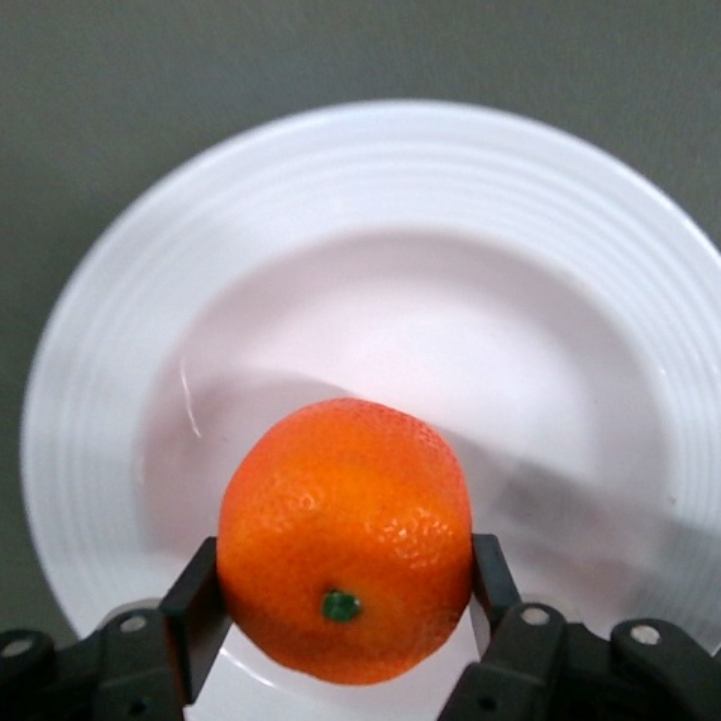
Looking at the orange, how wide is it? (Unit: centimeters) Roughly is fine. Return JSON.
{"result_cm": 6}
